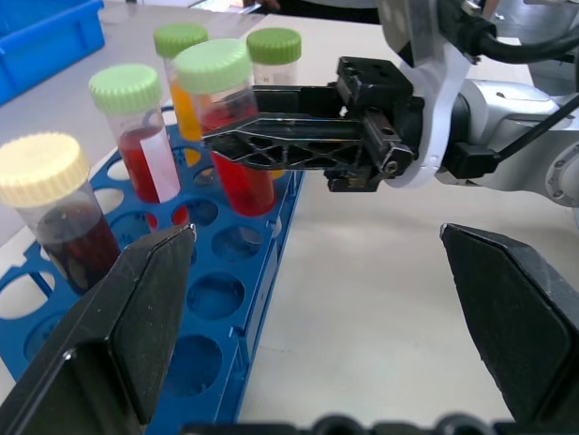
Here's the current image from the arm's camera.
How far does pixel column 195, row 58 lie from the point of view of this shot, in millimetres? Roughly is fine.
~166 mm
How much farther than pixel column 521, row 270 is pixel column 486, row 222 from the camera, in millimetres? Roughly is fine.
~198 mm
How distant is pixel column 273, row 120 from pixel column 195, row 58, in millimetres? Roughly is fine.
~44 mm
